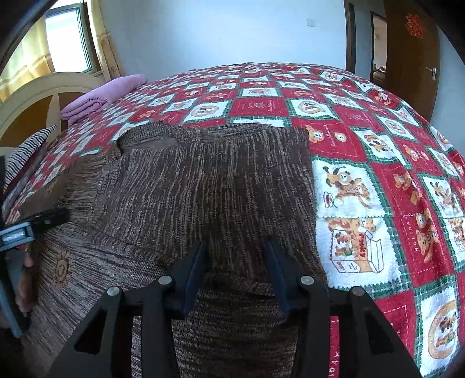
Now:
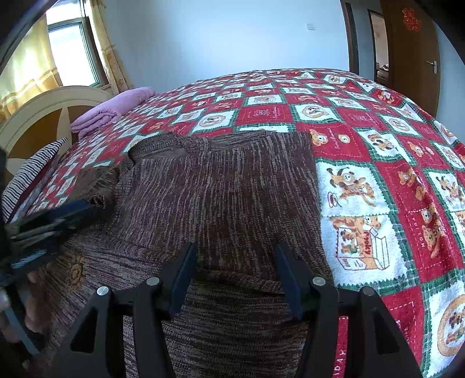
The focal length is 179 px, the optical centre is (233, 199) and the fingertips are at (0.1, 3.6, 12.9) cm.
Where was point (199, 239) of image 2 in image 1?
[191, 238]
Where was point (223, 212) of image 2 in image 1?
[216, 210]
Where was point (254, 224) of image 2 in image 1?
[248, 224]
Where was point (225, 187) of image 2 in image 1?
[218, 182]
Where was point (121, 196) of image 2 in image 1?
[107, 186]
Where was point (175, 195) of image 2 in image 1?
[165, 188]
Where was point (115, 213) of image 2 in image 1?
[101, 206]
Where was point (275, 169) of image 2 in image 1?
[270, 166]
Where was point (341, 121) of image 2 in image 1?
[338, 118]
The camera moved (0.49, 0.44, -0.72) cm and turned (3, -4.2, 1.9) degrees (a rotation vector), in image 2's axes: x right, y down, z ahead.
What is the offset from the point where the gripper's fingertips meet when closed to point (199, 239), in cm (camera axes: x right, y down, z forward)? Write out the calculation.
Match in image 1: (191, 238)
Lens distortion: small
Without the rotation = (191, 238) rotated by (-3, 4.2, -1.9) degrees = (206, 248)
Disparity in y = 248 − 239 = 9 px, too small to triangulate
Depth ≈ 13.1 cm
Right of the camera = (x − centre x) × depth ÷ focal length = (199 − 233) × 13.1 ÷ 179 = -2.5 cm
Down from the camera = (y − centre y) × depth ÷ focal length = (239 − 199) × 13.1 ÷ 179 = 2.9 cm
Offset = (right, down, depth) − fingertips = (-2.5, 2.9, 13.1) − (0.1, 3.6, 12.9) = (-2.6, -0.7, 0.2) cm
If I closed now, would that point be between the fingertips? maybe
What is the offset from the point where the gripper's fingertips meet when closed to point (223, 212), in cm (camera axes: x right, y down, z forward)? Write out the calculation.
Match in image 1: (216, 210)
Lens distortion: small
Without the rotation = (216, 210) rotated by (-3, 4.2, -1.9) degrees = (230, 220)
Disparity in y = 220 − 212 = 8 px, too small to triangulate
Depth ≈ 14.3 cm
Right of the camera = (x − centre x) × depth ÷ focal length = (223 − 233) × 14.3 ÷ 179 = -0.8 cm
Down from the camera = (y − centre y) × depth ÷ focal length = (212 − 199) × 14.3 ÷ 179 = 1.0 cm
Offset = (right, down, depth) − fingertips = (-0.8, 1.0, 14.3) − (0.1, 3.6, 12.9) = (-0.9, -2.6, 1.4) cm
If I closed now, would that point be between the fingertips? no
